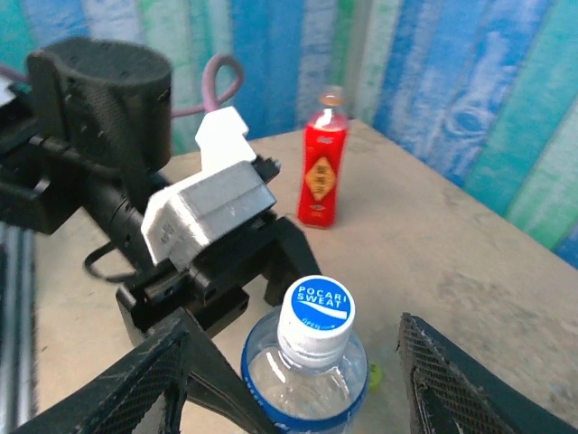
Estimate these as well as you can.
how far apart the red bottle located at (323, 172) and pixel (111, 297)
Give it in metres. 0.323 metres
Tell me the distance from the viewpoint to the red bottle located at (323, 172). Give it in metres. 0.495 metres
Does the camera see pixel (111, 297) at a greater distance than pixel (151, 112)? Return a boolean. True
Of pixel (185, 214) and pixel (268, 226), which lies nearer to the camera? Pixel (185, 214)
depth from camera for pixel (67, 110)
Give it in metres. 0.187 metres
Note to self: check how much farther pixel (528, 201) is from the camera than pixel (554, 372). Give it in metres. 0.184 metres
